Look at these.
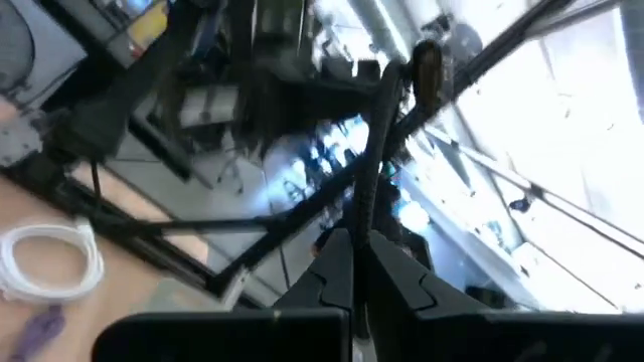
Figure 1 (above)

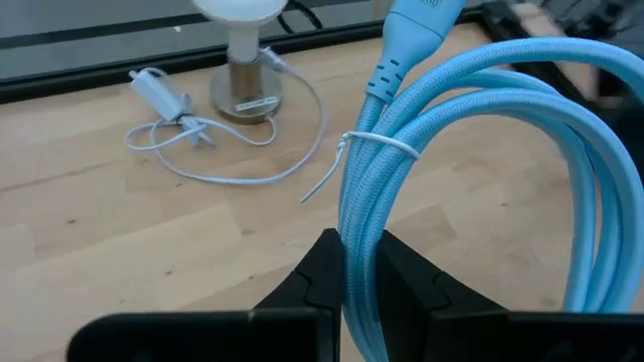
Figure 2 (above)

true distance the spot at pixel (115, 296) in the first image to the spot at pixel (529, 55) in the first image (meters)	3.5
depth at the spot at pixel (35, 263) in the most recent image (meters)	0.3
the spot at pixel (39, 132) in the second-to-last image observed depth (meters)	0.5
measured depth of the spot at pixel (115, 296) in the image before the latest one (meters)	0.5
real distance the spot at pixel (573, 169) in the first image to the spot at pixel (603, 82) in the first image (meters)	1.1
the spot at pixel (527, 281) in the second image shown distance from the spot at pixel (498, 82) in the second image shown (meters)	0.4
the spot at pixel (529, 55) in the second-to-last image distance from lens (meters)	2.9
